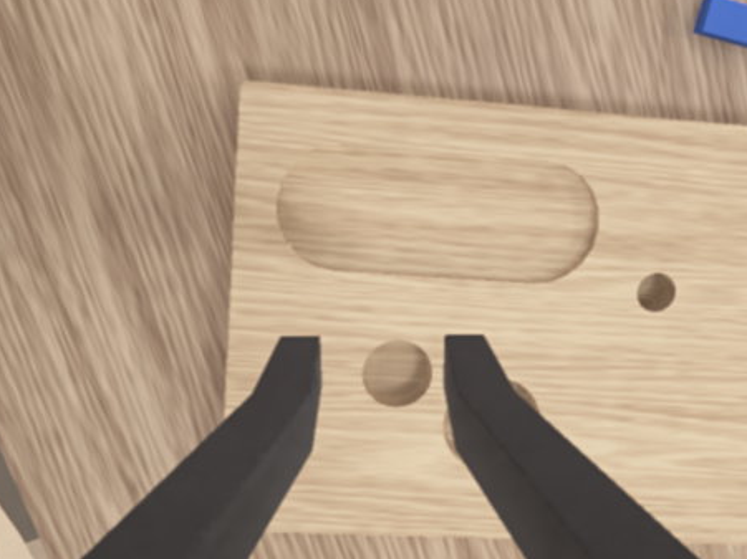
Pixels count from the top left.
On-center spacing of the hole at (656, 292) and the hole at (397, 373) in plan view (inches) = 3
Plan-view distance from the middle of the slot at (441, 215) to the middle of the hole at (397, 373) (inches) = 2
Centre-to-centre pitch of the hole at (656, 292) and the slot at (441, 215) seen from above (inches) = 3
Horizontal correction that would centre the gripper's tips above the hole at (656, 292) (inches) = 4
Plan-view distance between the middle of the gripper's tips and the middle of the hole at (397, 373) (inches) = 1
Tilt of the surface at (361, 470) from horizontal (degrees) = 0
